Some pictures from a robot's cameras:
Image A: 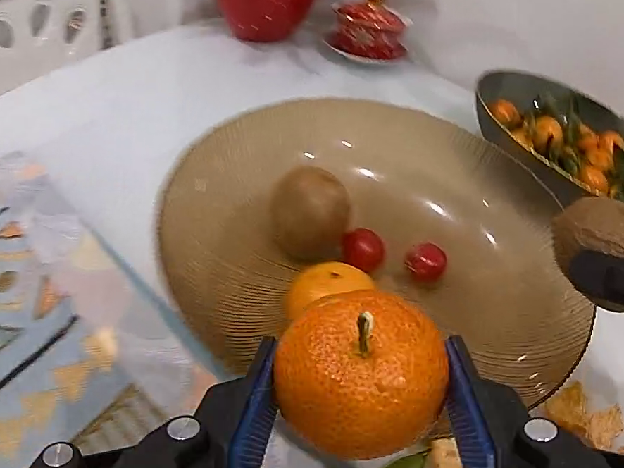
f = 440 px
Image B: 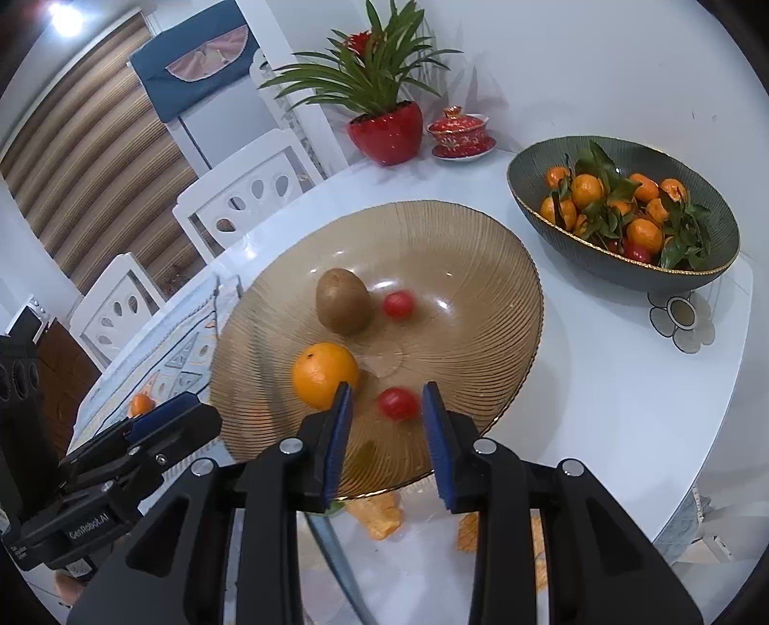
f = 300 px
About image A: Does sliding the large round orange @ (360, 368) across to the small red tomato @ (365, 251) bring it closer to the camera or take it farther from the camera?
farther
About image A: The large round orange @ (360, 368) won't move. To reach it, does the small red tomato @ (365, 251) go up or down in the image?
down
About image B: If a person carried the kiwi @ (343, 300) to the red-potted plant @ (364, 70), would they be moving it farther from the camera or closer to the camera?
farther
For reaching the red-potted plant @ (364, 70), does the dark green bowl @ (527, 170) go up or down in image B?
up
